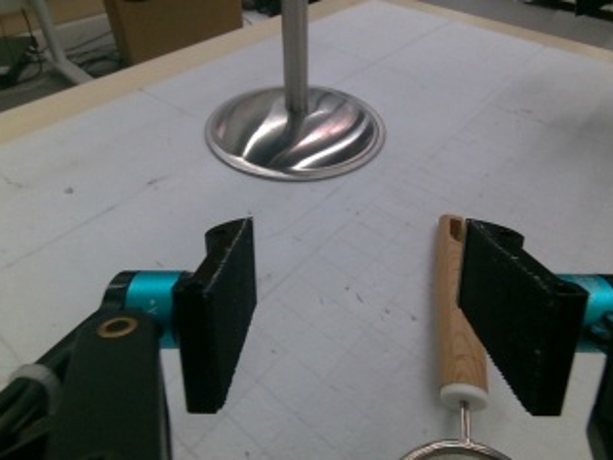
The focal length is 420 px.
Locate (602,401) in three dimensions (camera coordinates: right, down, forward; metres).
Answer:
(0.049, 0.029, 0.067)

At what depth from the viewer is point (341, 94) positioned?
1.251ft

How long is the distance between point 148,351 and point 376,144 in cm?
29.4

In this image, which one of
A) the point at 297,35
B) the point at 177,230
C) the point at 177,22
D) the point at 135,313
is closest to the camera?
the point at 135,313

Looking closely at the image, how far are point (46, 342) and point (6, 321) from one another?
0.092ft

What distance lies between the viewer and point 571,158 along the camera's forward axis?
32.8 centimetres

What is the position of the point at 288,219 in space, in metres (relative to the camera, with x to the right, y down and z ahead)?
(-0.012, -0.007, 0.271)

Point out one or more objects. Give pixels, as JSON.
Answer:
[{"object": "handle", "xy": [449, 288]}]

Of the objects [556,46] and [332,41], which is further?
[556,46]

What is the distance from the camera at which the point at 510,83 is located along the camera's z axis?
0.42 m

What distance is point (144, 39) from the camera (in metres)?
1.68

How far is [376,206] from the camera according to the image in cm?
28.2

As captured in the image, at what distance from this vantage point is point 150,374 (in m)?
0.06

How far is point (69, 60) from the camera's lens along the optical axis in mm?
1850

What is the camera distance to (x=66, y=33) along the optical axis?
207.2cm

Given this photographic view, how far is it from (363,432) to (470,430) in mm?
44

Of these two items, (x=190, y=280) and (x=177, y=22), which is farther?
(x=177, y=22)

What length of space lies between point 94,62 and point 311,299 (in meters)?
2.02
